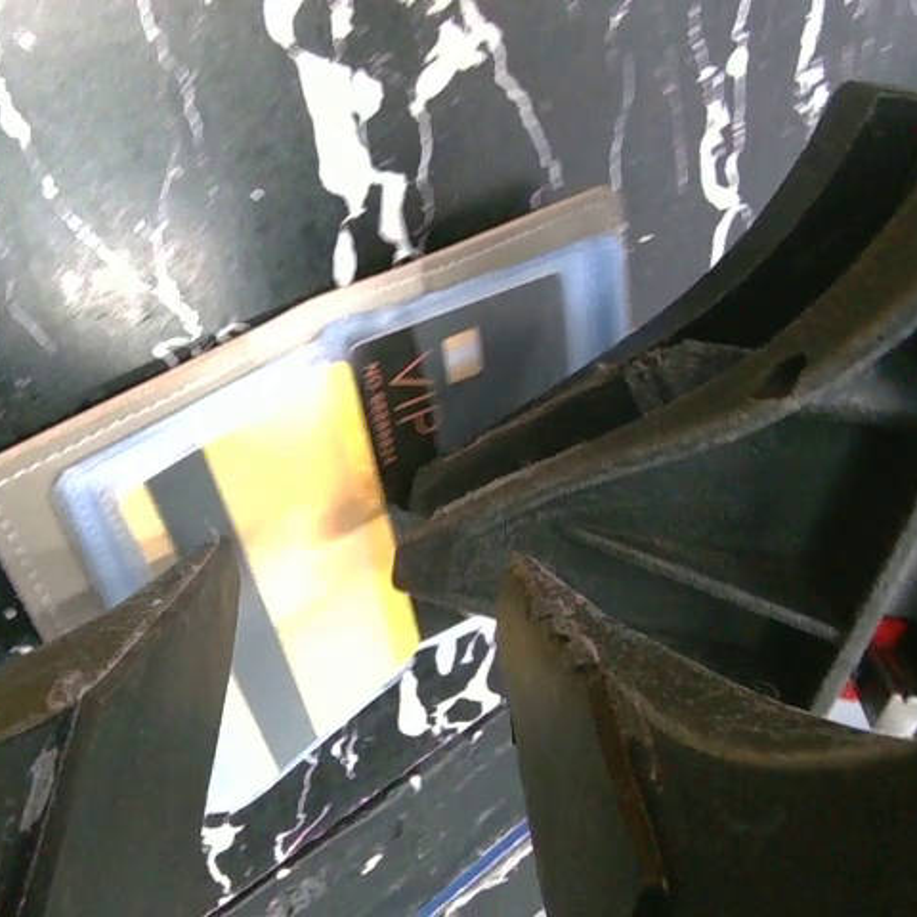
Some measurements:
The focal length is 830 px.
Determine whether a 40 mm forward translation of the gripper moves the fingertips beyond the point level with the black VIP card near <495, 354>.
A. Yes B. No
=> B
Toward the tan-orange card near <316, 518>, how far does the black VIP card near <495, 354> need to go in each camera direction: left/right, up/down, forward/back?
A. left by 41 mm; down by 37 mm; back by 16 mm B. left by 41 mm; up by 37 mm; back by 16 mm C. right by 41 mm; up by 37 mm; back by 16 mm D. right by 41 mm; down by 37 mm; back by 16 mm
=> A
